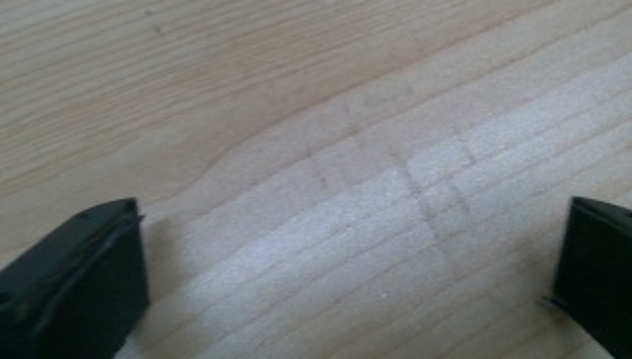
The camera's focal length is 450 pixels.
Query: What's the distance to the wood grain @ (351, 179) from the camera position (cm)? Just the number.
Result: 10.3
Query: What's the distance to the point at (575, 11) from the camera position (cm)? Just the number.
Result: 11.7
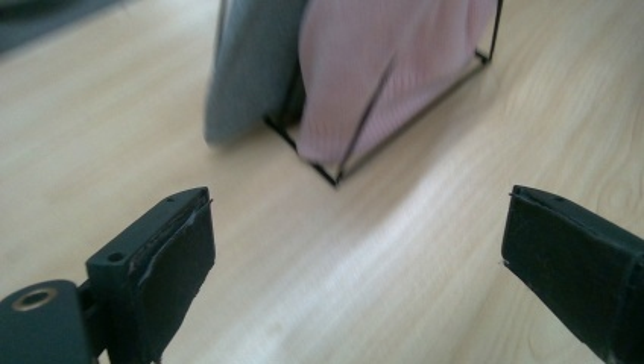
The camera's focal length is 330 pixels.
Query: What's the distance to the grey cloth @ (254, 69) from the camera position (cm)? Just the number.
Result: 21.0
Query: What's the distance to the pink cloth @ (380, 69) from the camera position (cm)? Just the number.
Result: 16.7
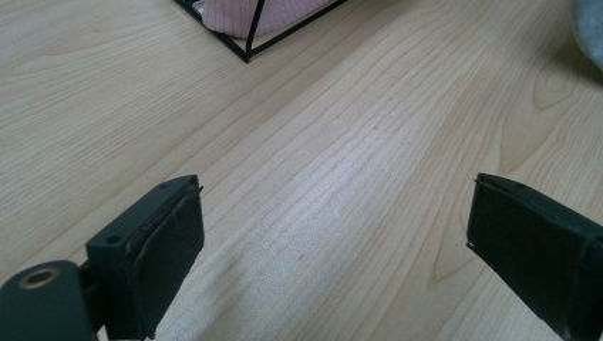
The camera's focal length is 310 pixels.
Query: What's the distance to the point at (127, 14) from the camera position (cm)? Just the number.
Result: 19.5
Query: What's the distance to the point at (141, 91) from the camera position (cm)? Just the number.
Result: 16.7
